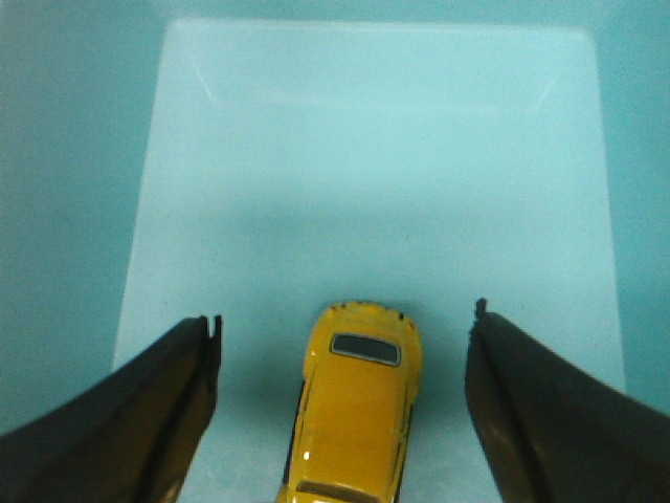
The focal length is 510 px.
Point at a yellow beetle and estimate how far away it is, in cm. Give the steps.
Position in the image: (363, 358)
Edges: (301, 398), (409, 419)
Apparent size = sqrt((409 - 301)^2 + (419 - 398)^2) = 110 px
Real size ≈ 3.9 cm
Distance from the camera = focal length * real size / apparent size = 510 * 3.9 / 110 = 18.1 cm
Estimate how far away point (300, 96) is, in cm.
26.0
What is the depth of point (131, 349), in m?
0.226
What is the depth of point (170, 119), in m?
0.258
